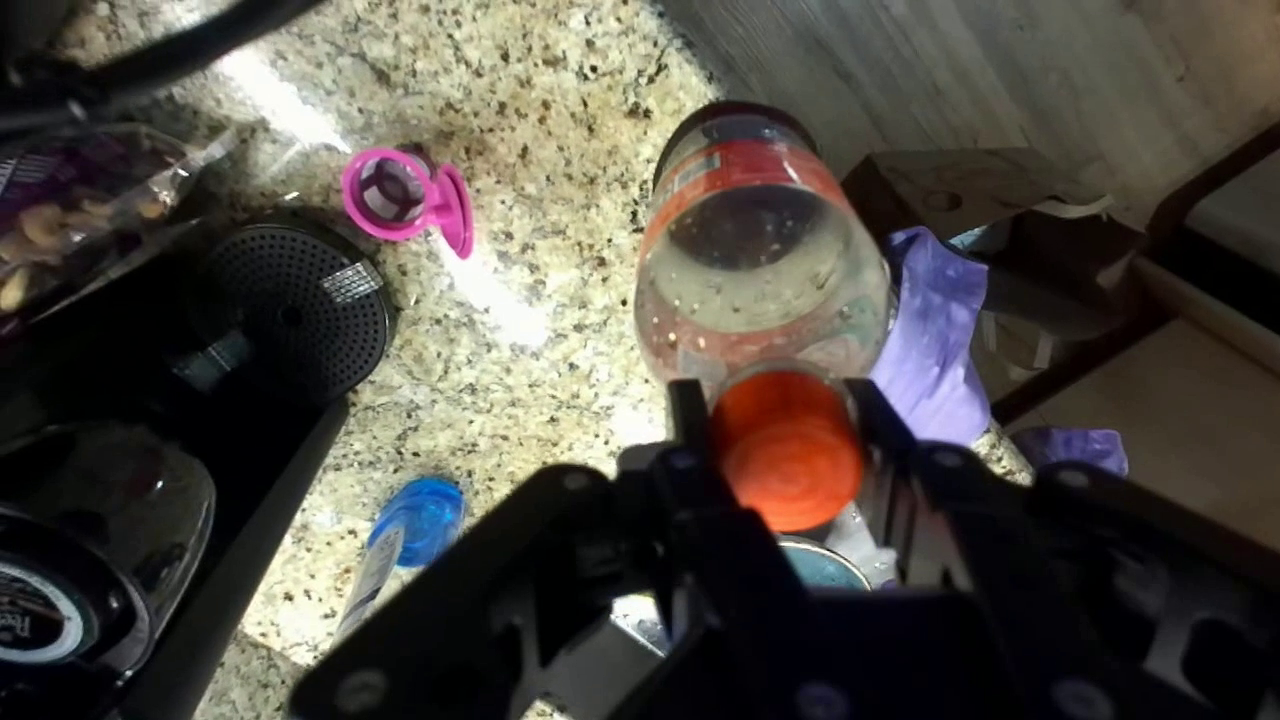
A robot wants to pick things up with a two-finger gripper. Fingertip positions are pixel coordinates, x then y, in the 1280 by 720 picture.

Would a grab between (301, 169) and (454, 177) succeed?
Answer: No

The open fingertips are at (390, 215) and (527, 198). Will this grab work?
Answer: Yes

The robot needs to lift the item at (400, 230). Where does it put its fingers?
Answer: [[329, 160], [494, 175]]

